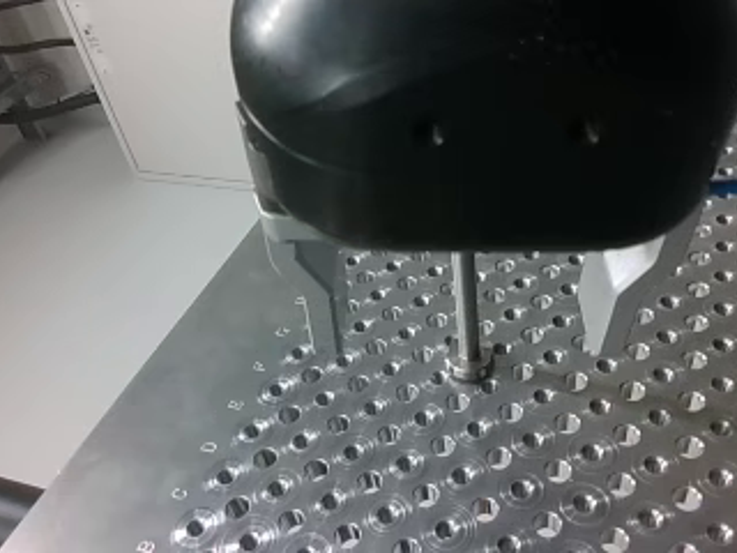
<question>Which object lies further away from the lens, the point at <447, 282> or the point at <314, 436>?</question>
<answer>The point at <447, 282>.</answer>
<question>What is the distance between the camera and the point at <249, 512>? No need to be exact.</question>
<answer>~24 cm.</answer>
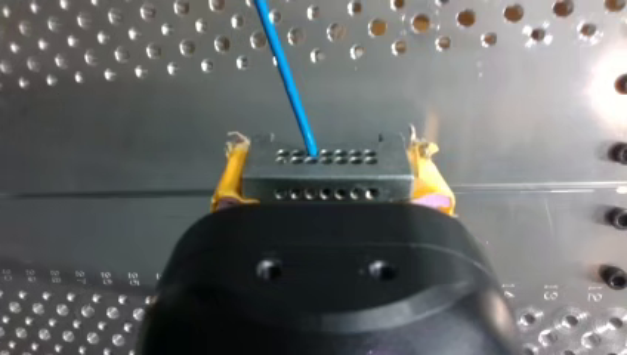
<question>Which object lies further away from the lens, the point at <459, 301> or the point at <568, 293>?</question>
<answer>The point at <568, 293>.</answer>
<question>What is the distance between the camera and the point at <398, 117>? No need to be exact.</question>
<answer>~22 cm.</answer>
